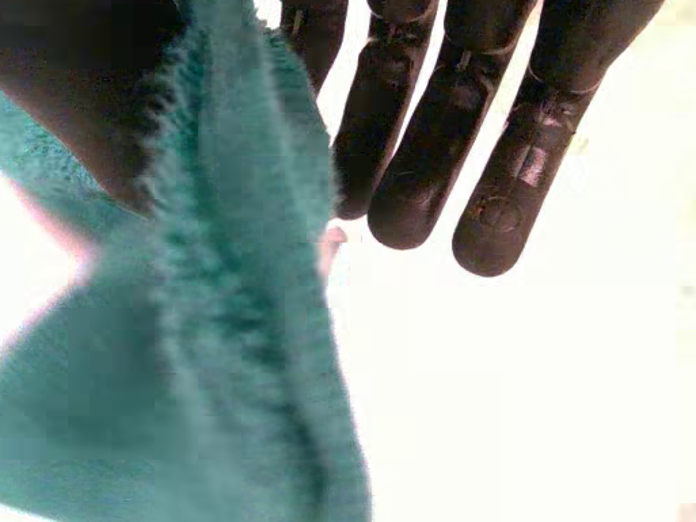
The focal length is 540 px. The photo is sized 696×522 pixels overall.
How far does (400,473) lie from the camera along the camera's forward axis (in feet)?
1.209

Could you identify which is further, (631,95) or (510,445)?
(631,95)

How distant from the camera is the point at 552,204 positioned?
0.684 meters

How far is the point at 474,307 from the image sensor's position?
0.499 m

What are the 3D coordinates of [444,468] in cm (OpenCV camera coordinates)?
(7.1, 15.3, 39.6)

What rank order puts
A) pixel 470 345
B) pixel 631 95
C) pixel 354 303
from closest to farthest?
pixel 354 303, pixel 470 345, pixel 631 95

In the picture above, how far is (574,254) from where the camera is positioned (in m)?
0.679

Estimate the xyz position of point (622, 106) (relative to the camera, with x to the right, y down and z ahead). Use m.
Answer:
(0.308, -0.174, 0.611)

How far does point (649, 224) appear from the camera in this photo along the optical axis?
0.618 metres

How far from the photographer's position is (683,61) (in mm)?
566

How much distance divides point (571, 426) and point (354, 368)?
0.937ft

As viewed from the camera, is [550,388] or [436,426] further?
[550,388]

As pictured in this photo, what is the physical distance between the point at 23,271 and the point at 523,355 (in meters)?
0.435

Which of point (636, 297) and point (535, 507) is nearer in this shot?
point (535, 507)

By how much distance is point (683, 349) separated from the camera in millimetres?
621

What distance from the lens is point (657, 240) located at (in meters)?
0.616

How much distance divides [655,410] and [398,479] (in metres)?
0.443

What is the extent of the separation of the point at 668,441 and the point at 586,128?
38.6cm

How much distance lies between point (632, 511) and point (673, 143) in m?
0.391

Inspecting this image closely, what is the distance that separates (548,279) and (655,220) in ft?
0.442

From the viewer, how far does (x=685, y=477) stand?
2.120ft

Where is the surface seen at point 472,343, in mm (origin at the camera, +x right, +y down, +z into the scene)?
(109, 73, 476)

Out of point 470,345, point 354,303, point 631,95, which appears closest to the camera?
point 354,303
